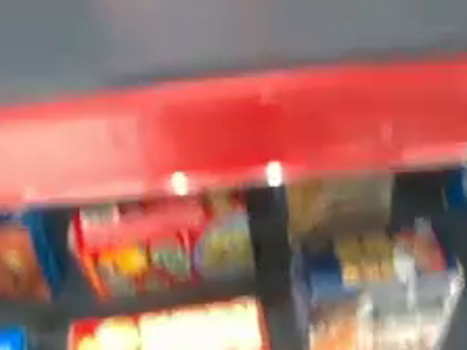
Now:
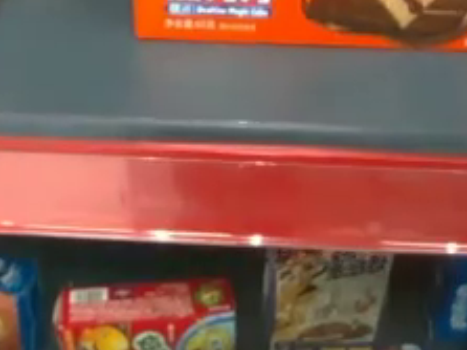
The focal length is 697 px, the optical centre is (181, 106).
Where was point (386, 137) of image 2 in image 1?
[366, 48]
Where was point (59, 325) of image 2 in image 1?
[76, 251]
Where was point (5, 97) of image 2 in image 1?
out of view
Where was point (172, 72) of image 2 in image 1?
[127, 8]
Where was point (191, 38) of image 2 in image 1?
out of view
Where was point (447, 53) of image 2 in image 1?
out of view
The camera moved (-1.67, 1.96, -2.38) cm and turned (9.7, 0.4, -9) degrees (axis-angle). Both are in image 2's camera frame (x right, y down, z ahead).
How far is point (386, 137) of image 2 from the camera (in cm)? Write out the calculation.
In image 1: (366, 48)
Lens distortion: small
Without the rotation = (366, 48) rotated by (-9.7, -0.4, 9) degrees = (359, 195)
Disparity in y = 195 - 137 = 58 px
Pixels from centre = 195 - 106 = 89 px
Depth = (focal length · move down - pixels from centre · move ahead) / disparity = (697 · 1.96 - 89 · (-2.38)) / 58 = (1366.12 - (-211.82)) / 58 = 1577.94 / 58 = 27.2 cm
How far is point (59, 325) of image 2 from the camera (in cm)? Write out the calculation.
In image 1: (76, 251)
Lens distortion: small
Without the rotation = (76, 251) rotated by (-9.7, -0.4, 9) degrees = (34, 360)
Disparity in y = 360 - 325 = 35 px
Pixels from centre = 360 - 106 = 254 px
Depth = (focal length · move down - pixels from centre · move ahead) / disparity = (697 · 1.96 - 254 · (-2.38)) / 35 = (1366.12 - (-604.52)) / 35 = 1970.64 / 35 = 56.3 cm
